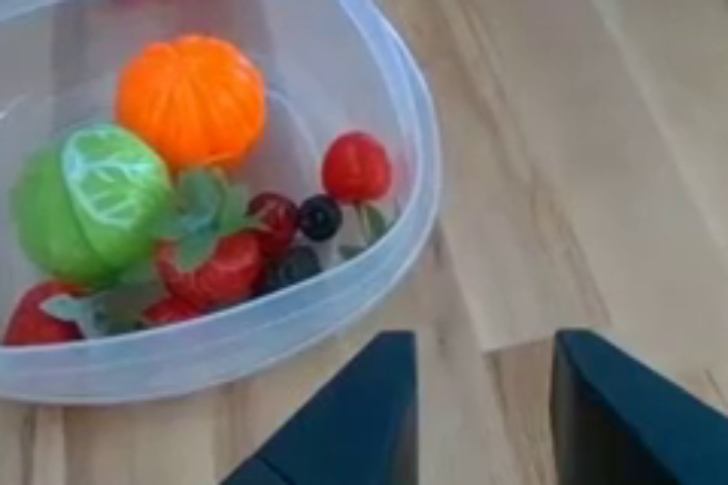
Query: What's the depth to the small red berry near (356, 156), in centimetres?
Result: 33.3 centimetres
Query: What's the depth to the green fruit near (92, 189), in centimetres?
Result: 29.4 centimetres
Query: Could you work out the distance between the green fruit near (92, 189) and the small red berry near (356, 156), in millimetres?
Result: 87 millimetres
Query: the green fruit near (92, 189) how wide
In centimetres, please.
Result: 4.8 centimetres
